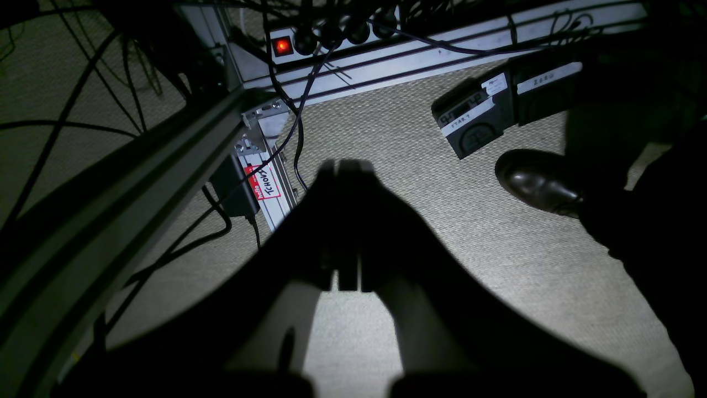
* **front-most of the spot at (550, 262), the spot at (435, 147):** The spot at (435, 147)
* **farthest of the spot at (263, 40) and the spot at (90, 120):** The spot at (90, 120)
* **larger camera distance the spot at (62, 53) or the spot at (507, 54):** The spot at (62, 53)
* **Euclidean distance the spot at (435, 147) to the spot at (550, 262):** 511 mm
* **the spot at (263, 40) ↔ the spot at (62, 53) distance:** 556 mm
